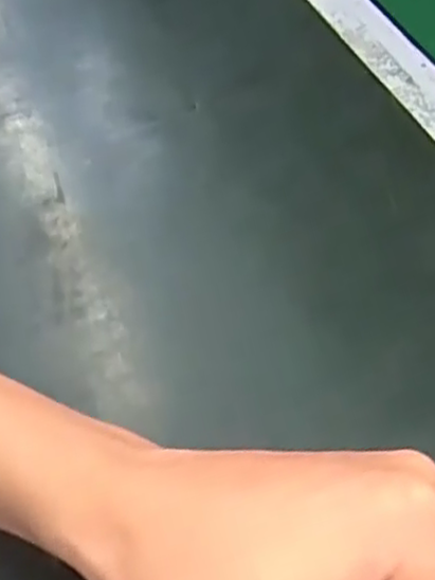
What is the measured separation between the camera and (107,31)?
458 mm

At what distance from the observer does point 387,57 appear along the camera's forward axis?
44.2 centimetres

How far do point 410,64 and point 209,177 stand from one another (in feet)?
0.517

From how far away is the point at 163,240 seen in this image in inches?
14.32

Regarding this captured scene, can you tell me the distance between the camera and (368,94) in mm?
420

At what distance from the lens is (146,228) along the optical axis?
0.368 meters

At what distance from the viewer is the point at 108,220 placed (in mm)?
370

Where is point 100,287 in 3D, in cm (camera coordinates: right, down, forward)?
(-5.4, -0.2, 35.0)

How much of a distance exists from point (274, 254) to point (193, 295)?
44mm

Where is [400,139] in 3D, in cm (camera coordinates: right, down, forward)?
(10.0, -8.3, 39.4)

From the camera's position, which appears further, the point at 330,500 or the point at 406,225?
the point at 406,225

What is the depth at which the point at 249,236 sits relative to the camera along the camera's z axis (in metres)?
0.363

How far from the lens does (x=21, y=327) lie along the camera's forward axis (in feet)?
1.100

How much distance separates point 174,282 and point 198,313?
0.022m

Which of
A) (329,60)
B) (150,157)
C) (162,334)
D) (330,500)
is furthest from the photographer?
(329,60)

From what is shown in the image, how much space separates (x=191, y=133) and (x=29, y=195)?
0.092 metres

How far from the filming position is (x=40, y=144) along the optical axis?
0.395m

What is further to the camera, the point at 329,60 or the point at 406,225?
the point at 329,60

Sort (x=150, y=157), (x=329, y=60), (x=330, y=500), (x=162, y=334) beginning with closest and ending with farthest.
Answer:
1. (x=330, y=500)
2. (x=162, y=334)
3. (x=150, y=157)
4. (x=329, y=60)

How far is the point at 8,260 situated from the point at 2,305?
0.084ft

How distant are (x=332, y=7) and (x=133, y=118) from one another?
163 millimetres

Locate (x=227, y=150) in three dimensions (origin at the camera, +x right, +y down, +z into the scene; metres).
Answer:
(0.005, -0.074, 0.386)

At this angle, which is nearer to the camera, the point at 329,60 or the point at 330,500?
the point at 330,500
